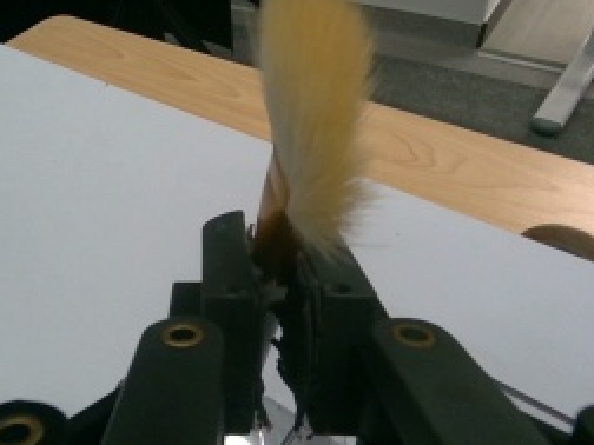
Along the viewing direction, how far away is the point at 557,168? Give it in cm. 36.3 cm.
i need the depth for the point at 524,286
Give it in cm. 27.5 cm.
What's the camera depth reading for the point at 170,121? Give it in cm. 37.7 cm.
